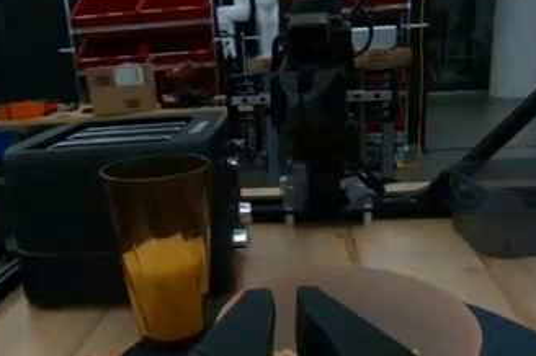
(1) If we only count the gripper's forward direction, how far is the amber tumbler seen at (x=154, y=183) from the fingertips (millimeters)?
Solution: 300 mm
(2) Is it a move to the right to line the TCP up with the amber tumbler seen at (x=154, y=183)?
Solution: No
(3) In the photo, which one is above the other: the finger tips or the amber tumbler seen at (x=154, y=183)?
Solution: The amber tumbler seen at (x=154, y=183)
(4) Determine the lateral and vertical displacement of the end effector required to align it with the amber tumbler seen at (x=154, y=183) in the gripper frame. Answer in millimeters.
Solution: 81 mm to the left / 56 mm down
